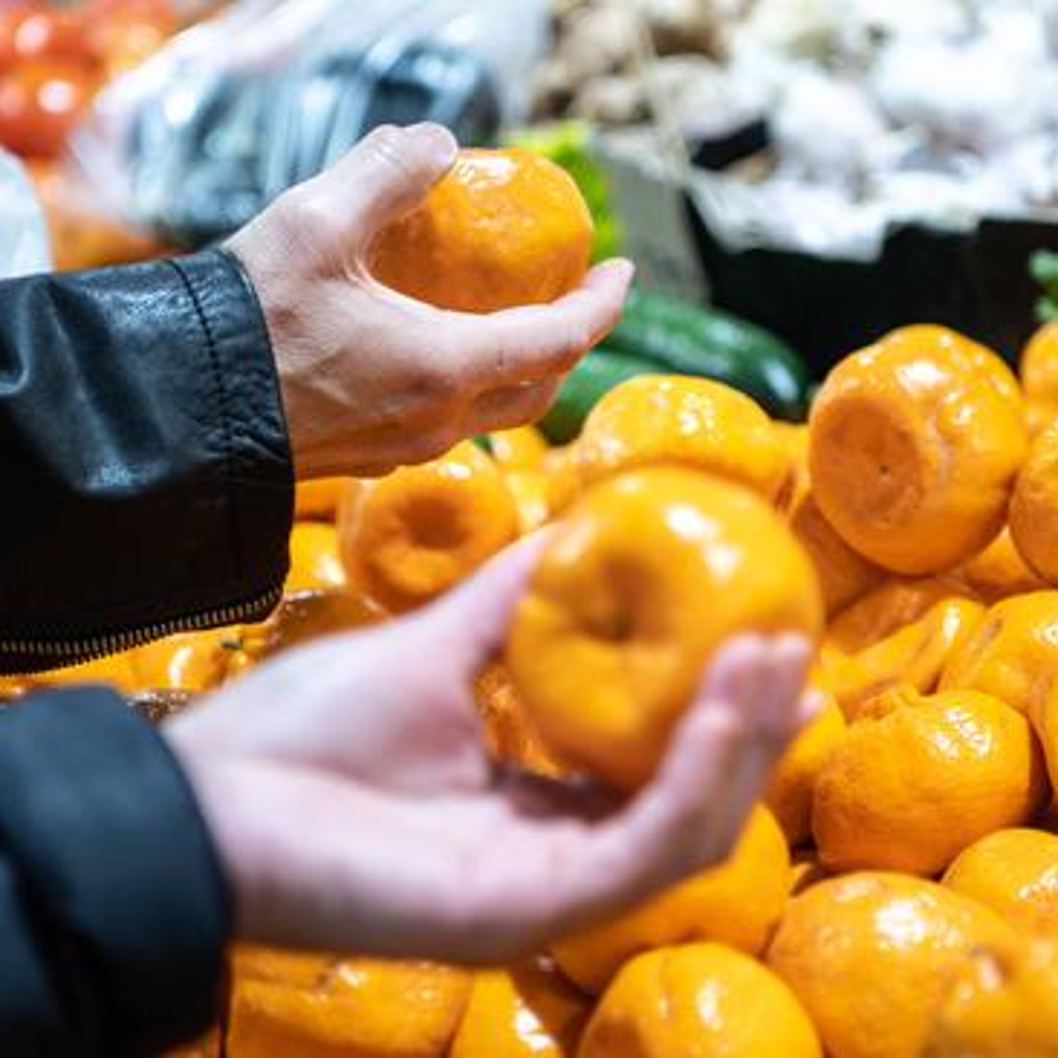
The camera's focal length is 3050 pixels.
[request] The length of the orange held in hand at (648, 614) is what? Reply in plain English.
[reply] The estimate for the length of the orange held in hand at (648, 614) is 6.4 cm.
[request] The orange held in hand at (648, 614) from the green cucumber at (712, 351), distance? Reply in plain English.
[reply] As the crow flies, the orange held in hand at (648, 614) to the green cucumber at (712, 351) is 81.8 cm.
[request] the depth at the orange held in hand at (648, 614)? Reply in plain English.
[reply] The orange held in hand at (648, 614) lies at roughly 61.0 cm from the camera.
